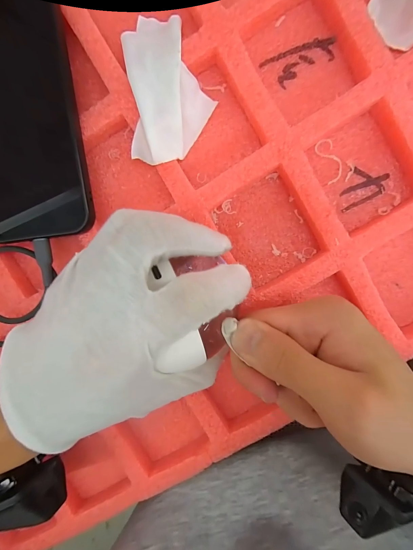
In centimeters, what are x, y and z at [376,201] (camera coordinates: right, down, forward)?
(11.6, -5.0, 17.8)

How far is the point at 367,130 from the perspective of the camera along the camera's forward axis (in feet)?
0.563

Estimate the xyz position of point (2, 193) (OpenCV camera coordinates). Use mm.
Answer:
(-145, -58, 185)

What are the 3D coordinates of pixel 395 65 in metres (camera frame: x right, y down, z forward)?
(0.111, -0.123, 0.153)

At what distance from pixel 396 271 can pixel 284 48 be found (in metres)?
0.167

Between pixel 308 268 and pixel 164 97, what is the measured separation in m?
0.139

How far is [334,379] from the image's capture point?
0.357ft

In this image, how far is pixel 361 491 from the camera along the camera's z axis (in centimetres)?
15.8

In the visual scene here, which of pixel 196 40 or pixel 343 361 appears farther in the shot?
pixel 196 40

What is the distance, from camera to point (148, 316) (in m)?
0.099

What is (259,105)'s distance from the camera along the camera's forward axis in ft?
0.525

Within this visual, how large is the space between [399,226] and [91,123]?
207 mm

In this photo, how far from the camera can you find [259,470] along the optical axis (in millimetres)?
250

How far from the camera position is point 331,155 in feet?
0.569

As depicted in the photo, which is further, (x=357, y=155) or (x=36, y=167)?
(x=36, y=167)

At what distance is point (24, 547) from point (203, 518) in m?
0.144

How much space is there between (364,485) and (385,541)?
7.3 centimetres

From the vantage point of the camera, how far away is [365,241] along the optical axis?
167 mm

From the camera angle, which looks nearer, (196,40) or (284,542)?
(196,40)

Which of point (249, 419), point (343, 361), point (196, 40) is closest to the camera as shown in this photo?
point (343, 361)

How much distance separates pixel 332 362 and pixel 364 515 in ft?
0.364

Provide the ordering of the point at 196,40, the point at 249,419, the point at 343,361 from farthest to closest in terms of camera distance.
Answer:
1. the point at 249,419
2. the point at 196,40
3. the point at 343,361

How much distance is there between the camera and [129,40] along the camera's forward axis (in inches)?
6.39
